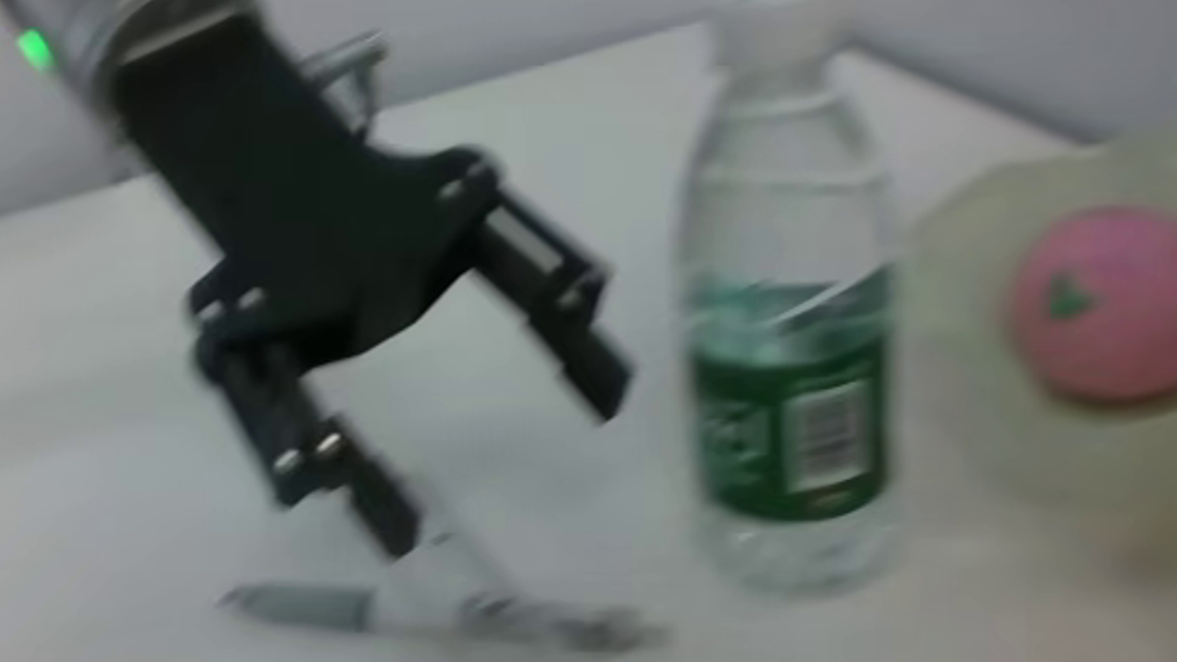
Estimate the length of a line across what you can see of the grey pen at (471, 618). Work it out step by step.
True size ≈ 14.7 cm
Endpoints: (227, 598), (668, 635)
Size in pixels = sqrt((668 - 227)^2 + (635 - 598)^2) = 443 px
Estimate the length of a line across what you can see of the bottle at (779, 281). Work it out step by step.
True size ≈ 5.7 cm
Endpoints: (682, 281), (893, 281)
Size in pixels = 893 - 682 = 211 px
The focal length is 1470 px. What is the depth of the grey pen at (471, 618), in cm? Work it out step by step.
Distance = focal length * true size / size in pixels = 1470 * 14.7 / 443 = 48.8 cm
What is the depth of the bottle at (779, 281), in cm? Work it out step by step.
Distance = focal length * true size / size in pixels = 1470 * 5.7 / 211 = 39.7 cm
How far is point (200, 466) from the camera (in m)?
0.571
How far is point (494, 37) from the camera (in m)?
0.925
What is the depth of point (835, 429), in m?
0.410
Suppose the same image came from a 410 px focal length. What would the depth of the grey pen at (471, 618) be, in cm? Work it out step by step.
Distance = focal length * true size / size in pixels = 410 * 14.7 / 443 = 13.6 cm
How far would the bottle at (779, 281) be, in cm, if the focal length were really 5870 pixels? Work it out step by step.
Distance = focal length * true size / size in pixels = 5870 * 5.7 / 211 = 158.6 cm
